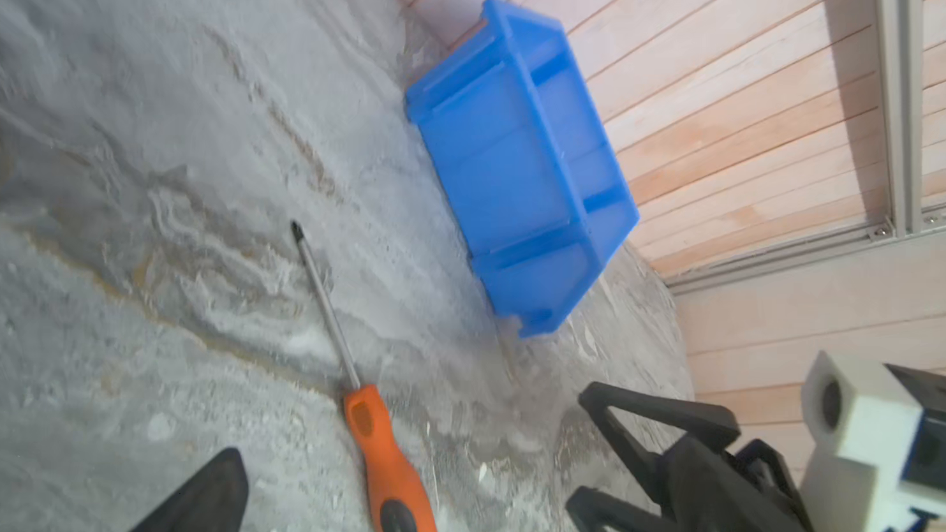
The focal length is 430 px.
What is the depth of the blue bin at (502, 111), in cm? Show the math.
Actual size ≈ 19.9 cm
Opposite edges: (471, 38), (580, 298)
Apparent size = √((580 - 471)² + (298 - 38)²) = 282 px
Distance from the camera = focal length · actual size / apparent size = 430 · 19.9 / 282 = 30.3 cm
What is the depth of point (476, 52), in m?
0.315
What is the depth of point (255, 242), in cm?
23.2
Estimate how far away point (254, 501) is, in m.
0.195
